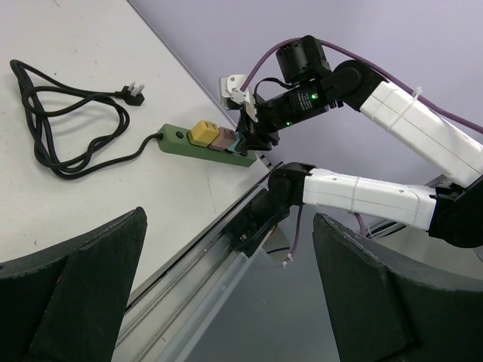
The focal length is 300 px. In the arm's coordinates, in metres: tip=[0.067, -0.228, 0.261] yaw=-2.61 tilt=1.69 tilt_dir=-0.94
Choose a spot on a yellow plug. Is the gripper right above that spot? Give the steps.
Yellow plug: pixel (205, 131)
Going straight down, the gripper lands at: (58, 349)
Gap right in the image ≈ 0.068 m
Gap up in the image ≈ 0.364 m
Image right, in the arm's axes = (cos(yaw), sin(yaw)) = (cos(-2.61), sin(-2.61)) = (-0.862, -0.507)
Image up, in the arm's axes = (-sin(yaw), cos(yaw)) = (0.507, -0.862)
Move = gap right * image right + gap up * image up = 0.068 * (-0.862, -0.507) + 0.364 * (0.507, -0.862) = (0.126, -0.348) m
New position = tip + move = (0.067, -0.228) + (0.126, -0.348) = (0.193, -0.576) m
Distance to move = sqrt(0.126^2 + (-0.348)^2) = 0.370 m
Lined up (within 0.02 m)? 0.370 >= 0.02, so no
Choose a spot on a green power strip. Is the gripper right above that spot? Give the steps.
Green power strip: pixel (175, 142)
Going straight down, the gripper lands at: (58, 349)
Gap right in the image ≈ 0.035 m
Gap up in the image ≈ 0.342 m
Image right, in the arm's axes = (cos(yaw), sin(yaw)) = (cos(-2.61), sin(-2.61)) = (-0.862, -0.507)
Image up, in the arm's axes = (-sin(yaw), cos(yaw)) = (0.507, -0.862)
Move = gap right * image right + gap up * image up = 0.035 * (-0.862, -0.507) + 0.342 * (0.507, -0.862) = (0.143, -0.313) m
New position = tip + move = (0.067, -0.228) + (0.143, -0.313) = (0.210, -0.541) m
Distance to move = sqrt(0.143^2 + (-0.313)^2) = 0.344 m
Lined up (within 0.02 m)? 0.344 >= 0.02, so no
